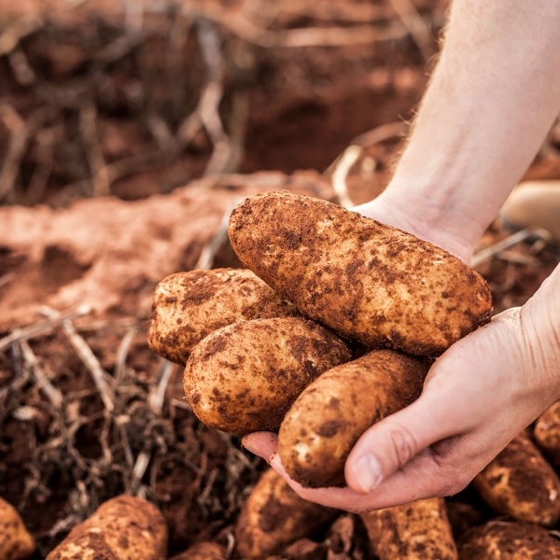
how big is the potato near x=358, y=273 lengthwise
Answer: about 15.0 centimeters
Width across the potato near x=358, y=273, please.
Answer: about 6.4 centimeters
